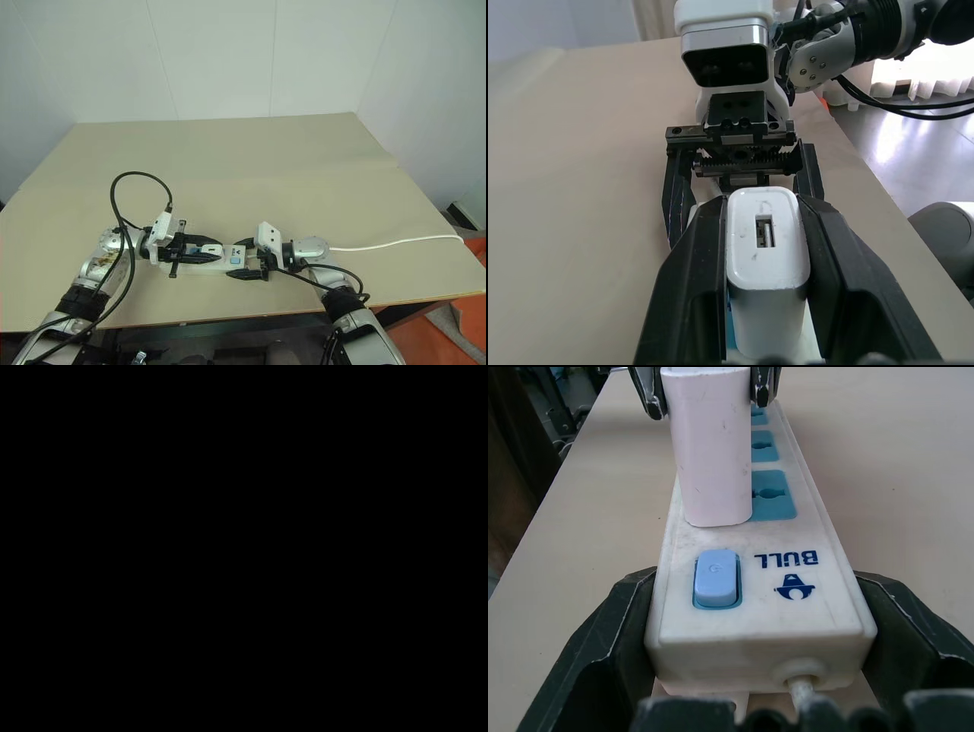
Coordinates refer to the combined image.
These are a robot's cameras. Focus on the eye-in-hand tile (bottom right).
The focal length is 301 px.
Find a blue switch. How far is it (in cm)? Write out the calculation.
Position in the image: (716, 578)
Opposite edges: (695, 578), (736, 578)
Size in pixels = 736 - 695 = 41 px
Real size ≈ 1.1 cm
Distance from the camera = focal length · real size / size in pixels = 301 · 1.1 / 41 = 8.1 cm
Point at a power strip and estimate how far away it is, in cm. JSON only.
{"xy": [754, 589], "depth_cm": 7.9}
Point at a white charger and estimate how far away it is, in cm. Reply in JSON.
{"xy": [713, 442], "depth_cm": 8.0}
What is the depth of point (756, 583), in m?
0.080
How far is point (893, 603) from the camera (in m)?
0.068
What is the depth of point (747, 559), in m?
0.087
